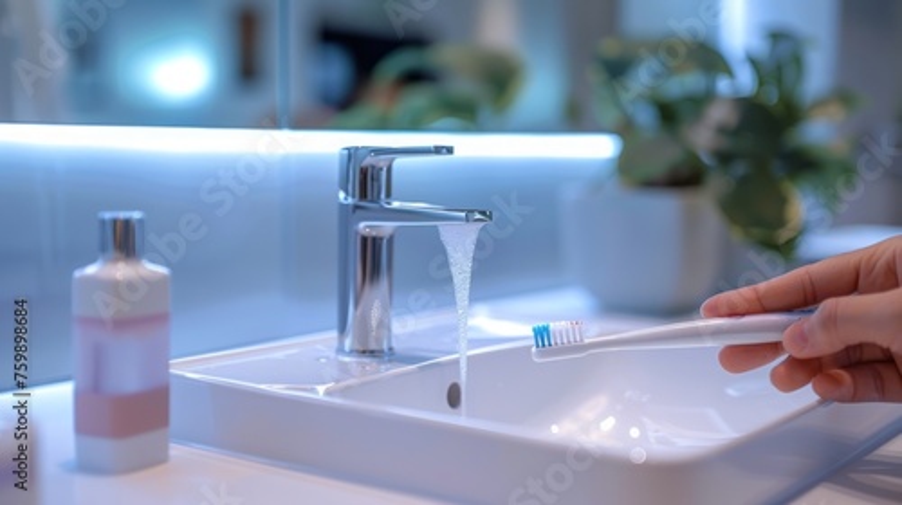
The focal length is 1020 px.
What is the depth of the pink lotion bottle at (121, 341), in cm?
70.3
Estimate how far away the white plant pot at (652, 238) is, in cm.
145.1
